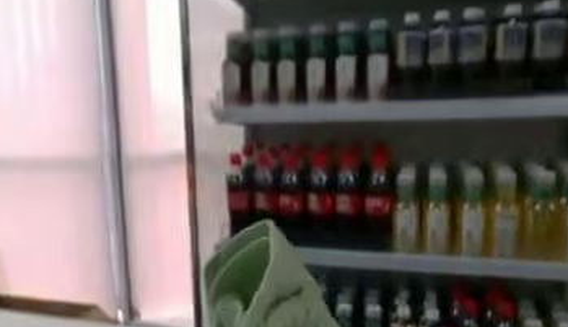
Input: Is it the case that the spot at 321,113 is closer to the camera than the spot at 197,43?
Output: Yep
Input: Depth estimate for the spot at 269,38, please. In m, please. Answer in a sentence.
Output: The distance between the lens and the spot at 269,38 is 1.39m.
Input: Distance from camera: which is greater, the spot at 316,267 or the spot at 83,153? Answer in a sentence.
Output: Between the spot at 316,267 and the spot at 83,153, the more distant from the lens is the spot at 83,153.
Input: The spot at 101,124 closer than the spot at 376,122?
Output: Nope
